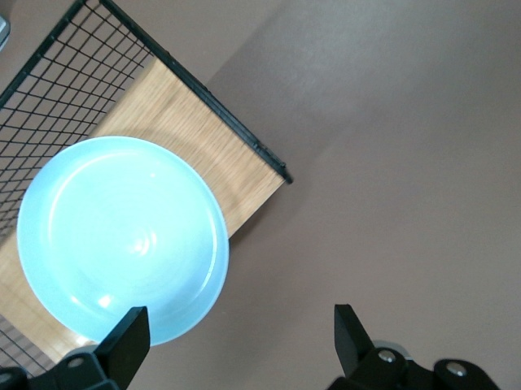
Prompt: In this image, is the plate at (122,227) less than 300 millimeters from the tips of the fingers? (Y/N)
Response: Y

